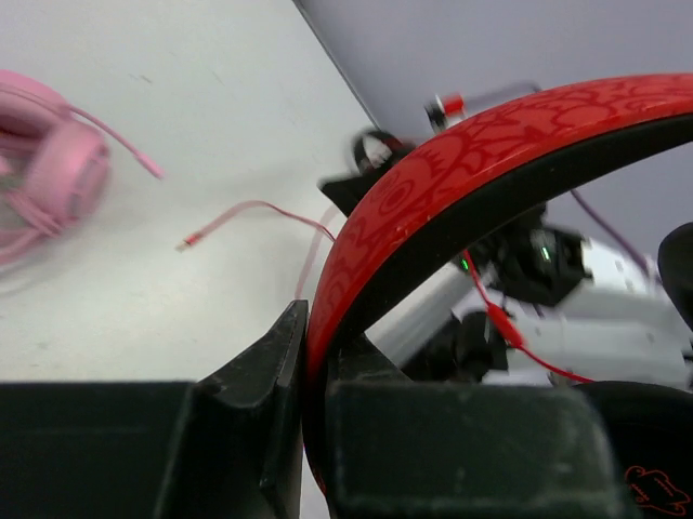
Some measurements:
The z-distance from the camera to the surface at (341, 297) is 3 inches.
The surface at (403, 125) and the surface at (559, 223) sit about 14 inches from each other.
Measured from the camera, the farther of the surface at (559, 223) and the surface at (211, 228) is the surface at (559, 223).
The surface at (251, 276) appears at a camera distance of 22 inches.
